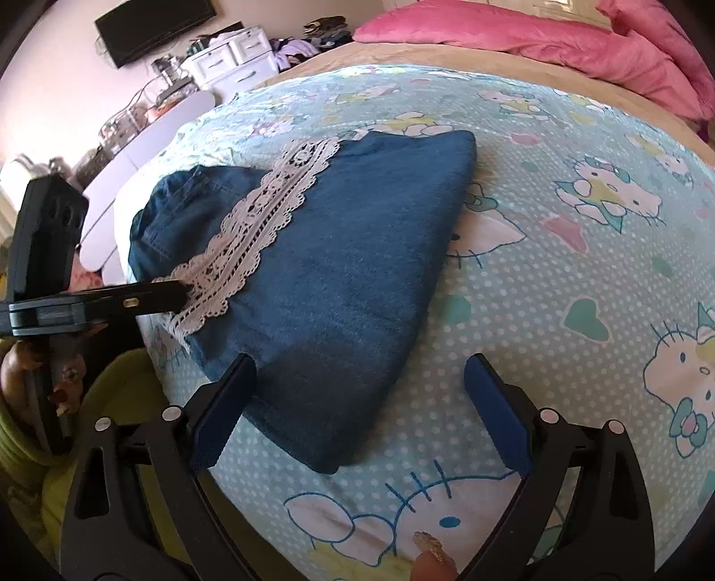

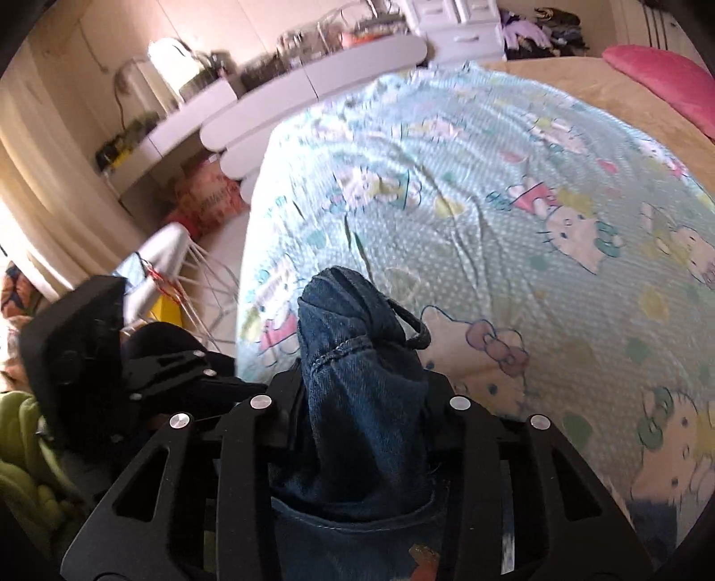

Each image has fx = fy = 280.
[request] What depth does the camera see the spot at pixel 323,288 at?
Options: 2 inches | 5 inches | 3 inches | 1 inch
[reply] 5 inches
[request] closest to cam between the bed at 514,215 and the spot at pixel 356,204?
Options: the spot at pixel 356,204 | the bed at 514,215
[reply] the bed at 514,215
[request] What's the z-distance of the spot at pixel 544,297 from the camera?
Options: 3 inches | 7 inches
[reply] 7 inches
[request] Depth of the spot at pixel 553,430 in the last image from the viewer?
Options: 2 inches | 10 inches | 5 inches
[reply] 2 inches
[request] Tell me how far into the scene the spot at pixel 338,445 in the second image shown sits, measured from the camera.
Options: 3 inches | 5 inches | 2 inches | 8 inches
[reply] 3 inches
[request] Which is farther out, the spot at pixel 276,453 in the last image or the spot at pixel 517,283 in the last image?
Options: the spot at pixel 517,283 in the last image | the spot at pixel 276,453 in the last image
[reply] the spot at pixel 517,283 in the last image
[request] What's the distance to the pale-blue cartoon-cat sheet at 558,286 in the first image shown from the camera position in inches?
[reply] 5 inches
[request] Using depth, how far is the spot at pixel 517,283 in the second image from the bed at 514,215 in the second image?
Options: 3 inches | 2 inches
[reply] 3 inches
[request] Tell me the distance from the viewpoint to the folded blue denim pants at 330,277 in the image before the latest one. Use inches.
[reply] 6 inches
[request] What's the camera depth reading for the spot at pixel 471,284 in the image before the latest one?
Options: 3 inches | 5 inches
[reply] 5 inches
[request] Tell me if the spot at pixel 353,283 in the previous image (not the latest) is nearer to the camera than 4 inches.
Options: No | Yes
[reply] No
